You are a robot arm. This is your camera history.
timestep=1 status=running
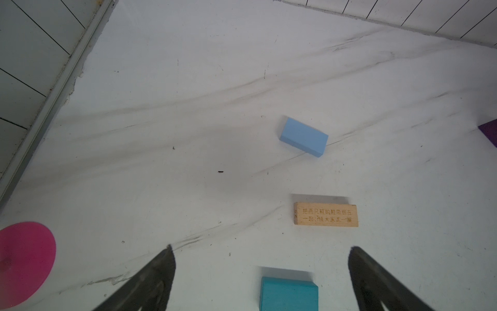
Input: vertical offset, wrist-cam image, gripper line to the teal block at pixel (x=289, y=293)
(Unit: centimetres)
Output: Down 11.5 centimeters
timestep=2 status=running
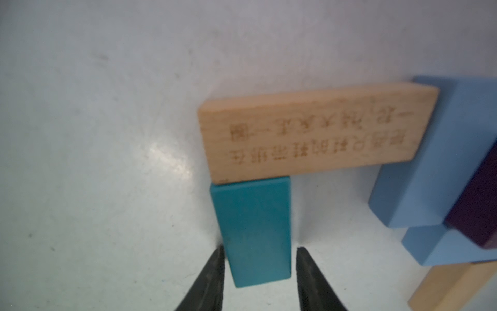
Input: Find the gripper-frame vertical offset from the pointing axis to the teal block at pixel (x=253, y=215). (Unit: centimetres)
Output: Up 3.8 centimeters
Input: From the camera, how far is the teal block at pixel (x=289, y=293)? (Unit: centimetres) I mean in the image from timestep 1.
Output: 18.2 centimeters
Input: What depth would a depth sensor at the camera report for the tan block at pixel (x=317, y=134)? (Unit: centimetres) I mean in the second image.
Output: 5.6 centimeters
